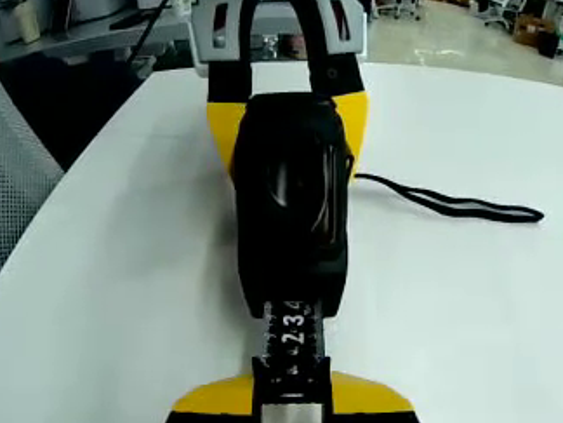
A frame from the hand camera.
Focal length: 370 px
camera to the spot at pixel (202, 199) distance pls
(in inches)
9.8in.
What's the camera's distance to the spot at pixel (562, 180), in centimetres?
Somewhere near 25.1cm.
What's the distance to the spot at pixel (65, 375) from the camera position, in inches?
Somewhere near 5.9in.
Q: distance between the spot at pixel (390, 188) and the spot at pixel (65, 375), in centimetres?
~23.3cm
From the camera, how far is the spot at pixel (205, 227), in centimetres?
I'd estimate 22.8cm.
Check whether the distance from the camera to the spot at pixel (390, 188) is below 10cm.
No
